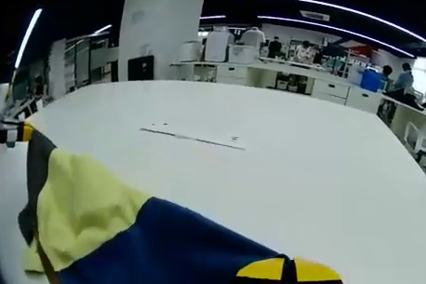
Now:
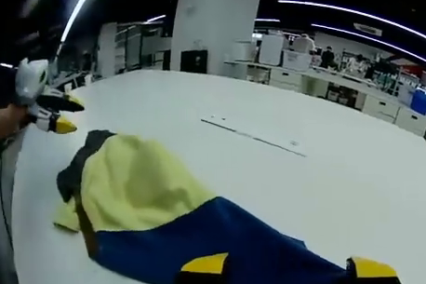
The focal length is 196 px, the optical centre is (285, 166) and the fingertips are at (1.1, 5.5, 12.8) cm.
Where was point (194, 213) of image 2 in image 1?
[133, 229]
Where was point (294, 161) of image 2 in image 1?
[238, 157]
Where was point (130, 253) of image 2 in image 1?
[85, 283]
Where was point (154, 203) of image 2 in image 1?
[96, 225]
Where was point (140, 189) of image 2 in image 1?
[79, 211]
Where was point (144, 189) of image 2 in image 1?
[84, 212]
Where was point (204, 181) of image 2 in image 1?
[138, 191]
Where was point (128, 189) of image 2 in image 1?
[70, 213]
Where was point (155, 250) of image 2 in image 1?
[104, 274]
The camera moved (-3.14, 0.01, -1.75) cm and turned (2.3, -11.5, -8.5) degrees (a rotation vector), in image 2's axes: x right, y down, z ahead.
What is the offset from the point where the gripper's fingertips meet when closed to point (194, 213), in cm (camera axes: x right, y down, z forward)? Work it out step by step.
In image 1: (133, 229)
Lens distortion: too large to triangulate
Depth ≈ 19.9 cm
Right of the camera ≈ -10.2 cm
Down from the camera ≈ 5.3 cm
Offset = (right, down, depth) - fingertips = (-10.2, 5.3, 19.9) - (1.1, 5.5, 12.8) = (-11.3, -0.2, 7.1) cm
If I closed now, would that point be between the fingertips? no
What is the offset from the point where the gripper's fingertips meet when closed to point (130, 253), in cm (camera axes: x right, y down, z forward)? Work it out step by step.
In image 1: (85, 283)
Lens distortion: too large to triangulate
Depth ≈ 14.4 cm
Right of the camera ≈ -16.4 cm
Down from the camera ≈ 9.1 cm
Offset = (right, down, depth) - fingertips = (-16.4, 9.1, 14.4) - (1.1, 5.5, 12.8) = (-17.5, 3.6, 1.6) cm
If I closed now, would that point be between the fingertips? no
